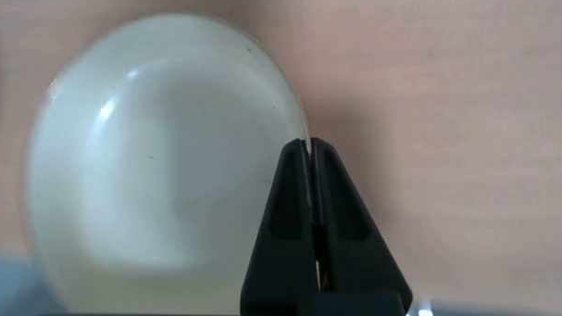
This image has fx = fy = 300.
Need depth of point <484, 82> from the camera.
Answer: Close to 147 mm.
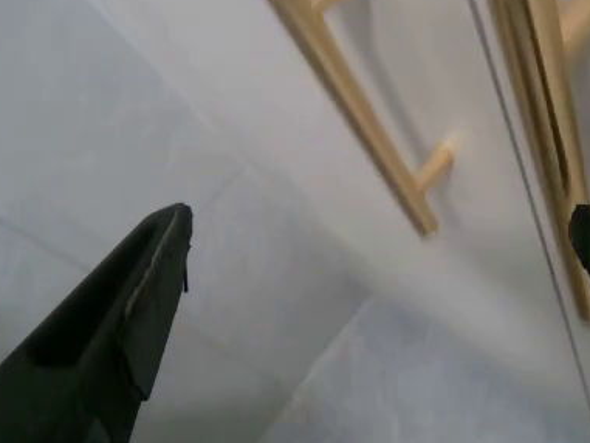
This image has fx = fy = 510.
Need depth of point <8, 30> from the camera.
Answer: Close to 446 mm.
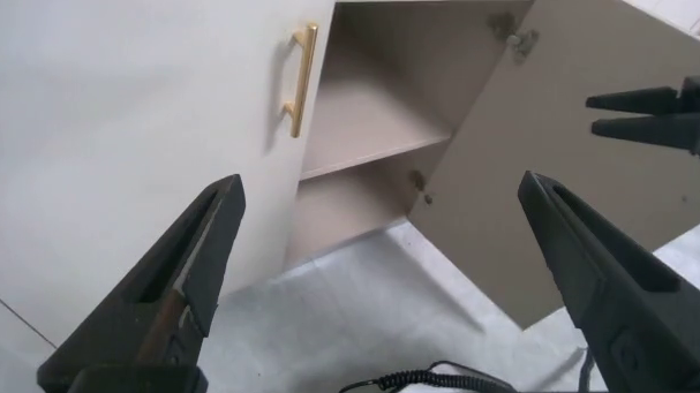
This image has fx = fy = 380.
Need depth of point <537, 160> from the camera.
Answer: Close to 652 mm.
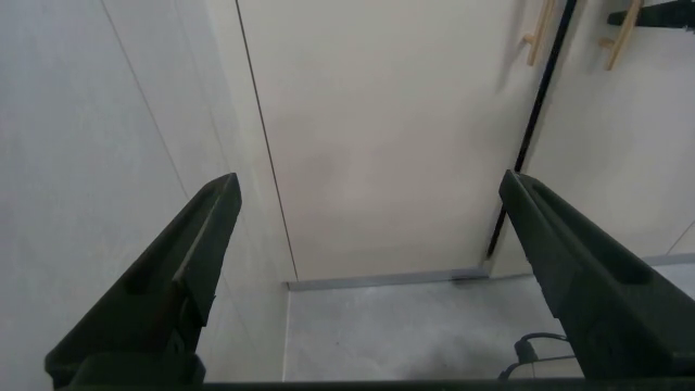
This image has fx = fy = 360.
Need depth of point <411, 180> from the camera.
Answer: Close to 579 mm.
